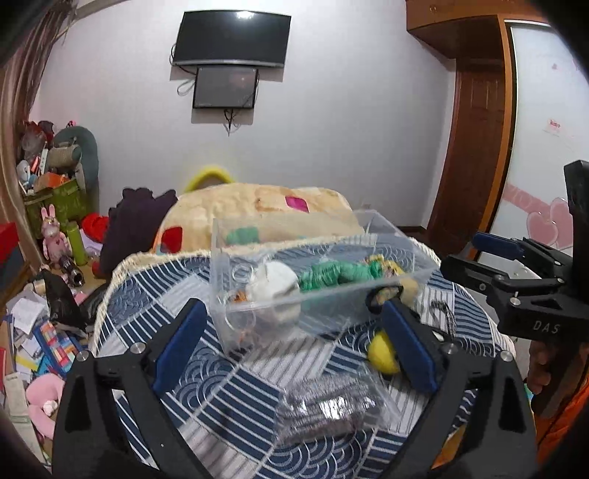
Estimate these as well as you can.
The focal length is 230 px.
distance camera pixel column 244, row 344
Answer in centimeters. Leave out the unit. 21.0
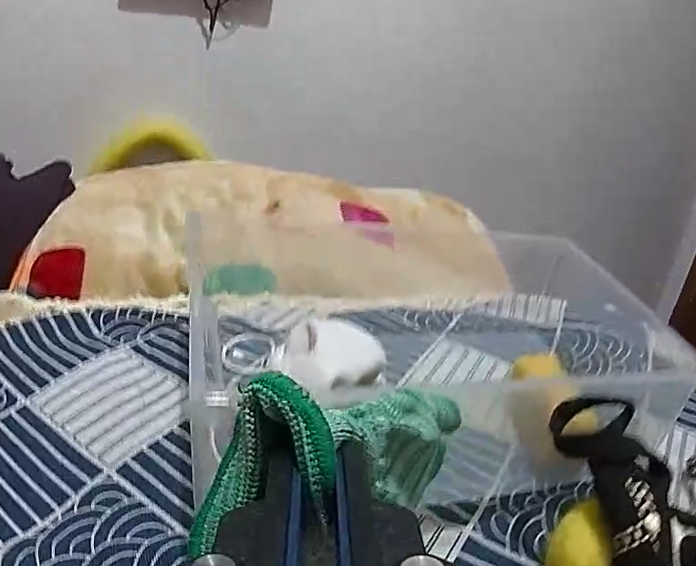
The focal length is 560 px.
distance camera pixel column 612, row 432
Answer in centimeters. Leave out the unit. 20.3
